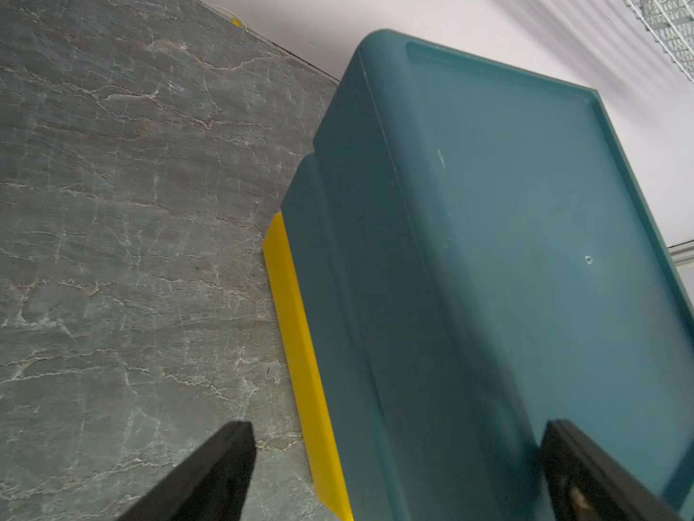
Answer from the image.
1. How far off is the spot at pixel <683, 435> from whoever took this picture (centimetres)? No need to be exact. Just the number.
13
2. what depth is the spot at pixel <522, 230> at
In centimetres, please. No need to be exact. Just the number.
12
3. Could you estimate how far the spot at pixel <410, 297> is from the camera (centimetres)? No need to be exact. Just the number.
11
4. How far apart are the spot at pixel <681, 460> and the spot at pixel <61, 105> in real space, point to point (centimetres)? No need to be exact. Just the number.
45
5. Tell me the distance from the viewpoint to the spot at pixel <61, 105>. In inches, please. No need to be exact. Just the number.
11
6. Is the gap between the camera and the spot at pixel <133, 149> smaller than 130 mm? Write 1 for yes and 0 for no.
0
